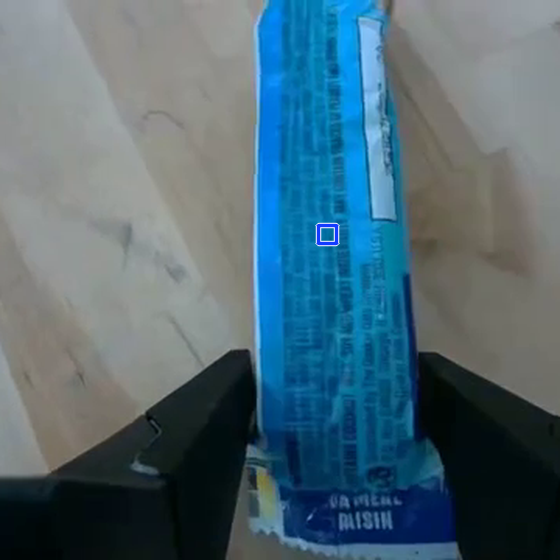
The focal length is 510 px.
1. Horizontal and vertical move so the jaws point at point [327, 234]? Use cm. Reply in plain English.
0.2 centimetres left and 3.2 centimetres up, then it's aligned.
